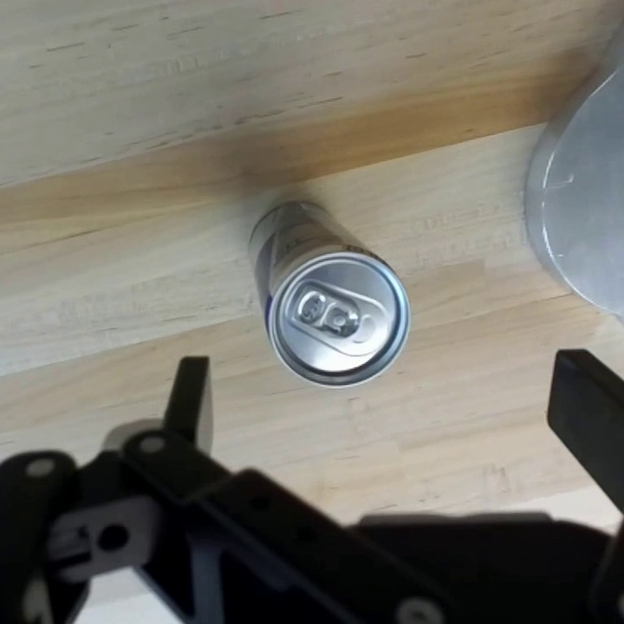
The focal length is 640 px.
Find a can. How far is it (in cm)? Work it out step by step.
Pixel: (334, 300)
Endpoints: (274, 351), (363, 247)
Size in pixels = √((363 - 274)² + (351 - 247)²) = 137 px
True size ≈ 4.8 cm
Distance from the camera = focal length · true size / size in pixels = 640 · 4.8 / 137 = 22.4 cm
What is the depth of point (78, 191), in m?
0.330
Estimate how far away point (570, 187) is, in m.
0.335
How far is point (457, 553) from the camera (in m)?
0.091
